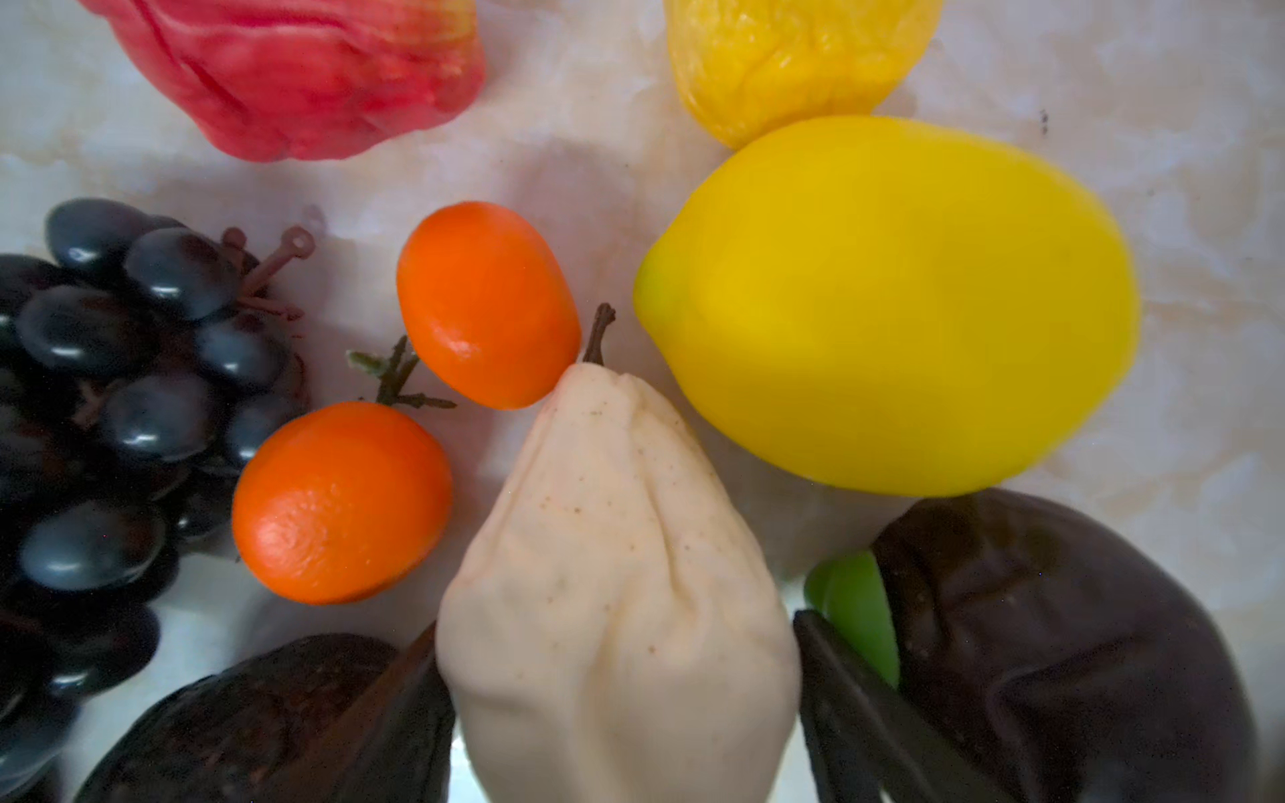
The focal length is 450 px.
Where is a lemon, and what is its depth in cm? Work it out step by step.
Pixel: (774, 62)
Edge pixels: (674, 74), (907, 74)
Span in the image = 907 - 674 = 233 px
True span: about 4.7 cm
Distance from the camera = focal length * true span / span in the image = 450 * 4.7 / 233 = 9.1 cm
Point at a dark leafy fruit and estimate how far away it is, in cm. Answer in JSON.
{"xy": [181, 272], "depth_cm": 9.4}
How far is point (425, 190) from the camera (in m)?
0.12
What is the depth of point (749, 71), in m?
0.09
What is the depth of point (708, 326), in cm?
7.9
